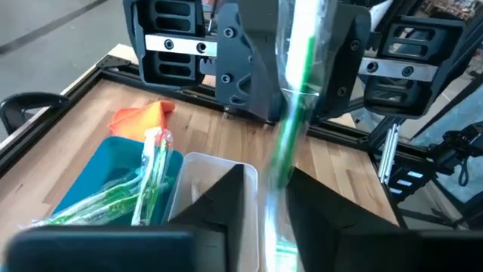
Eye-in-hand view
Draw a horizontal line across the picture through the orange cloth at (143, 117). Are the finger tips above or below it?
The finger tips appear below the orange cloth at (143, 117) in the picture.
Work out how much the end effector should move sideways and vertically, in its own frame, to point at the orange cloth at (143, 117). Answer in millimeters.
The in-plane displacement from the gripper axis to the orange cloth at (143, 117) amounts to 194 mm to the left and 62 mm down.
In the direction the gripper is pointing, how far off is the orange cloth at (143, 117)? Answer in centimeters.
The approach depth from the fingertips to the orange cloth at (143, 117) is about 34 cm.
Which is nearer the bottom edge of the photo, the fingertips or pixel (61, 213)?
Pixel (61, 213) is closer to the bottom edge than the fingertips.
